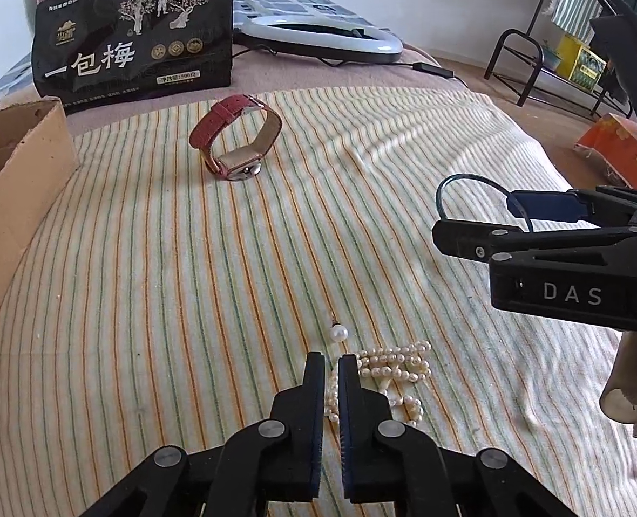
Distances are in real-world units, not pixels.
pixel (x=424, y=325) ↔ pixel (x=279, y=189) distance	12.5 centimetres
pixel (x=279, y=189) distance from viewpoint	21.6 centimetres
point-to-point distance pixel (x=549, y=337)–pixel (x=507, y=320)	3.6 centimetres
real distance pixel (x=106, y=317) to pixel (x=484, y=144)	35.5 centimetres
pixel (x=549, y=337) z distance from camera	17.4 centimetres
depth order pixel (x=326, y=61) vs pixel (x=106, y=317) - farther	pixel (x=326, y=61)
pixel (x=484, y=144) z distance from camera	30.1 centimetres
